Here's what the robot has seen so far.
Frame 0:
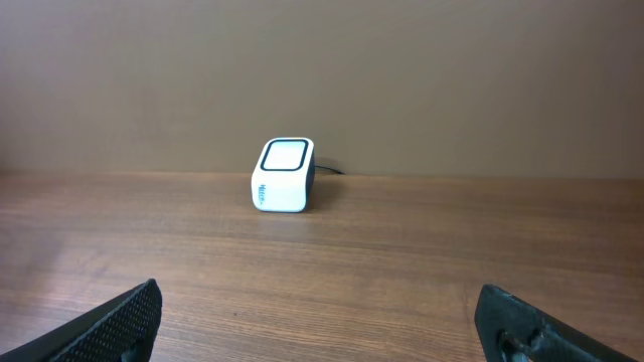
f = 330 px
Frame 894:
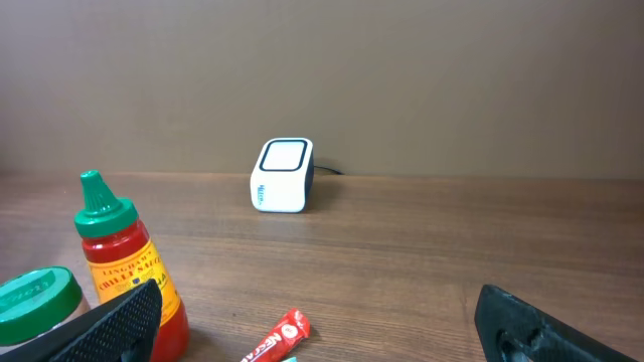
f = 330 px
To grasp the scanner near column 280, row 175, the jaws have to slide left.
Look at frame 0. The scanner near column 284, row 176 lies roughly 42.3 cm from the fingertips.
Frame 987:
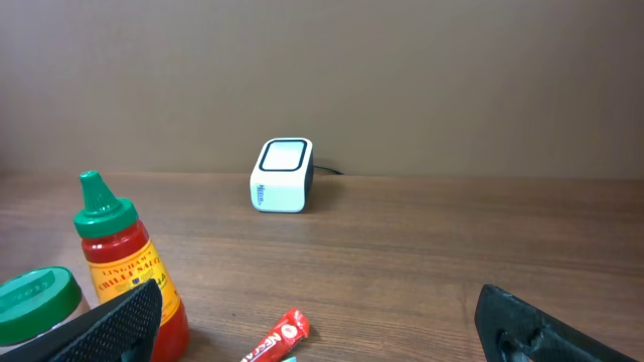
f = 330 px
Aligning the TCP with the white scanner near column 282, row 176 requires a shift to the left.
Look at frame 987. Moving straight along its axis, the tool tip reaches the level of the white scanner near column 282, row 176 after 39.6 cm.
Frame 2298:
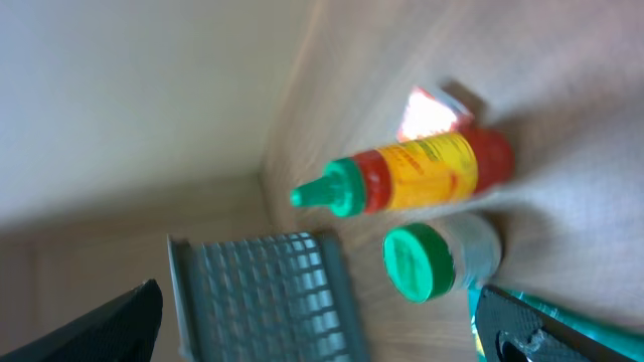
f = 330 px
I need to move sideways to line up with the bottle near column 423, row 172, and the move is 7.1 cm to the right.
